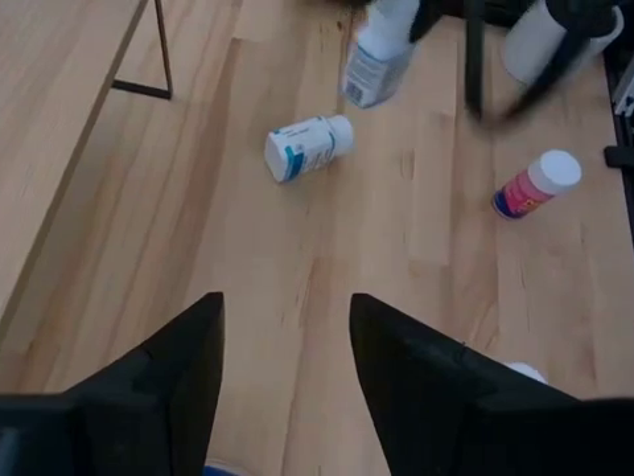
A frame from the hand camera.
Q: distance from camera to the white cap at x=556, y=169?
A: 0.383 meters
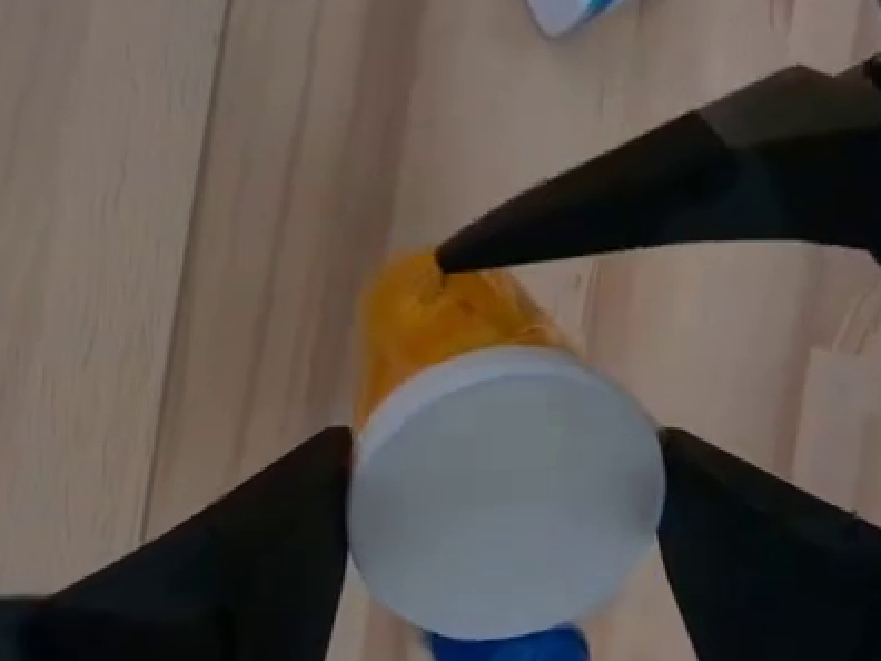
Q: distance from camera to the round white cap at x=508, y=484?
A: 0.096 meters
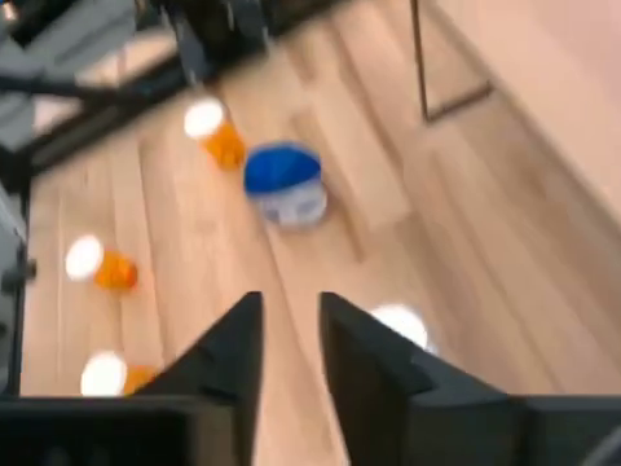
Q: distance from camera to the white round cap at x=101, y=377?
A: 0.355 meters
